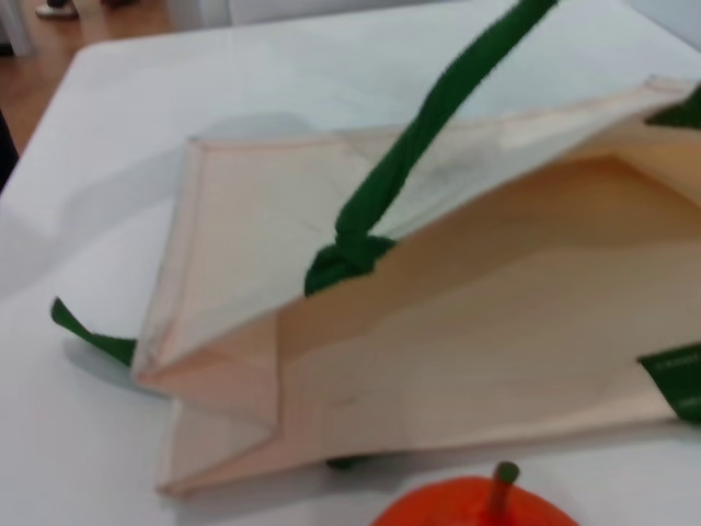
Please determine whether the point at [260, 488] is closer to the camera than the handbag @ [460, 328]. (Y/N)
Y
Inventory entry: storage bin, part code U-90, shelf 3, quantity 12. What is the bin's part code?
U-90
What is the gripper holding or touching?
No gripper is visible in the photo, so it can't be seen holding or touching anything.
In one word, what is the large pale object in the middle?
Bag
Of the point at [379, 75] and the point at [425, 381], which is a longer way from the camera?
The point at [379, 75], I'd say.
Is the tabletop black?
No, it's white.
